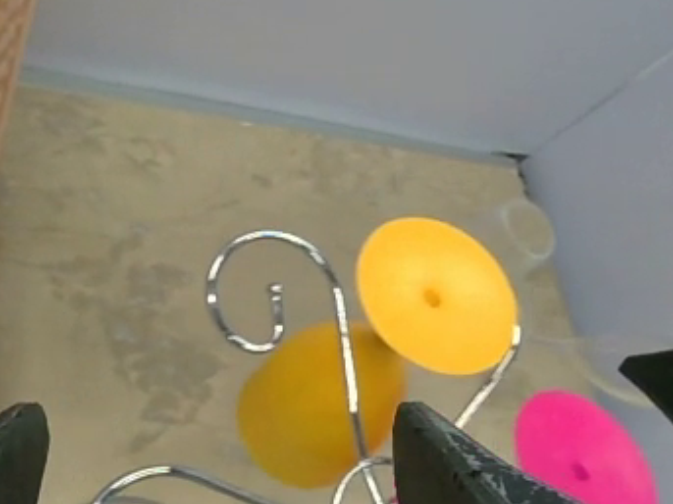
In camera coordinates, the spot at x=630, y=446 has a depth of 36.3 centimetres.
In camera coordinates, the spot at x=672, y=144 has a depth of 92.8 centimetres.
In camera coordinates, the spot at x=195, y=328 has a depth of 65.5 centimetres.
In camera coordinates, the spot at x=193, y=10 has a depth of 69.4 centimetres.
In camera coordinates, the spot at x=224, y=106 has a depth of 79.7 centimetres.
